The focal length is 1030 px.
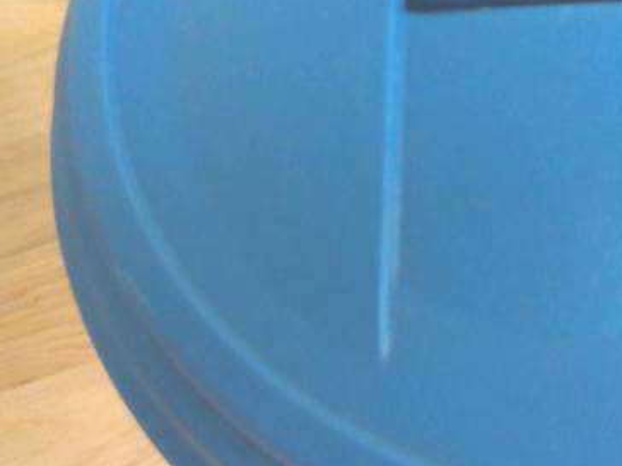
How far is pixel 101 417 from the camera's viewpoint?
0.337m

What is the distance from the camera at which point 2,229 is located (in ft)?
1.224

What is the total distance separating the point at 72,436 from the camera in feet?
1.098

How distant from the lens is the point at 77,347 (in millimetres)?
350

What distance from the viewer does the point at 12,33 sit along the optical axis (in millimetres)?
414

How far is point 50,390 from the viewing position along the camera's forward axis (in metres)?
0.343

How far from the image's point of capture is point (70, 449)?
1.092ft
